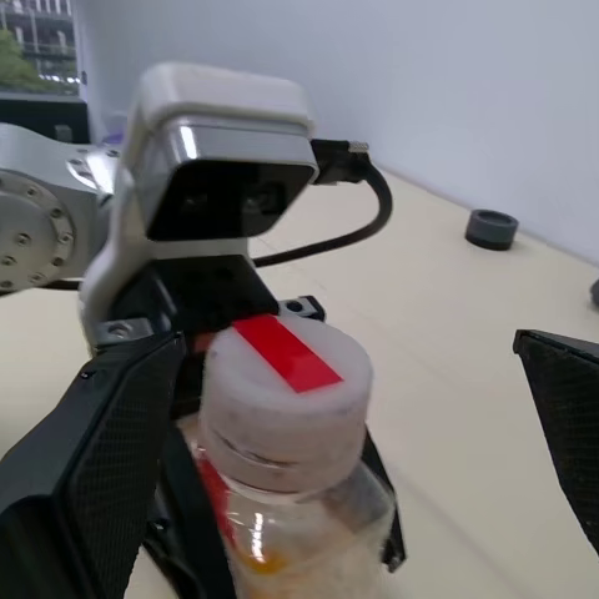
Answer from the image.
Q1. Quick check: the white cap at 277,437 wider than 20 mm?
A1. yes

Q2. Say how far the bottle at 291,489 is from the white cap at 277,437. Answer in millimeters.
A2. 15 mm

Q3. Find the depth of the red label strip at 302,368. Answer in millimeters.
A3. 112 mm

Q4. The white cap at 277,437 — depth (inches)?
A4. 4.0 in

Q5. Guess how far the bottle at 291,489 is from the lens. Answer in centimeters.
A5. 10.8 cm

